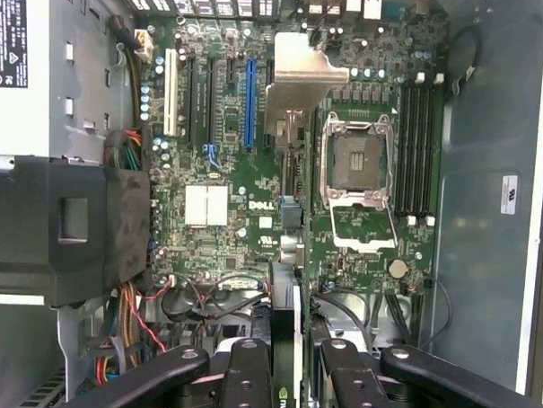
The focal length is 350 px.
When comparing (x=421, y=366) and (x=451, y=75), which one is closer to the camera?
(x=421, y=366)

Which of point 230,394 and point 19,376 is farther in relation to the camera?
point 19,376

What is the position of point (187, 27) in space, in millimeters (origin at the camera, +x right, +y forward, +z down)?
(-88, 368, -184)

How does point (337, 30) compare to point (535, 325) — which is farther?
point (337, 30)

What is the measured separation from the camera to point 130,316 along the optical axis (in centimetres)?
30.3

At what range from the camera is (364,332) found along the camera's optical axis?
0.316m

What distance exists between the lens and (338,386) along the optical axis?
3.19 inches

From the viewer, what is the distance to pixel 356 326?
12.59 inches

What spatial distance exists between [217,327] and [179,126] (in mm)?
208

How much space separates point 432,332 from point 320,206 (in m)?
0.184

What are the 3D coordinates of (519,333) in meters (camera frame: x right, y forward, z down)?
(0.172, 0.242, 0.090)

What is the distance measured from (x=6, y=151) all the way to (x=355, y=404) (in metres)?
0.255

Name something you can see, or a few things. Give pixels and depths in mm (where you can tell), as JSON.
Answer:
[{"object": "open CPU socket", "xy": [356, 164], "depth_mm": 377}, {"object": "gpu", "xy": [287, 287]}, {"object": "green motherboard", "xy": [207, 250], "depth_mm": 380}]

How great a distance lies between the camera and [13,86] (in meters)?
0.226

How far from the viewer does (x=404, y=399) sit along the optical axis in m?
0.093

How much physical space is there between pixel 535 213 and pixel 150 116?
1.136 feet

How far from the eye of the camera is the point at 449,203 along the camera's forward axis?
14.23 inches

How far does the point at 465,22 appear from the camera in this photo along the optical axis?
1.108ft
